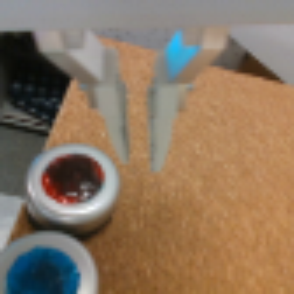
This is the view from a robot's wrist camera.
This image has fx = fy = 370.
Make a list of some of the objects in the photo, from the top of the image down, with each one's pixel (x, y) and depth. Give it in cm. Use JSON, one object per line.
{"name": "silver jar with red contents", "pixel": [71, 187], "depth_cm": 26.0}
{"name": "jar with blue contents", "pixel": [43, 260], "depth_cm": 22.4}

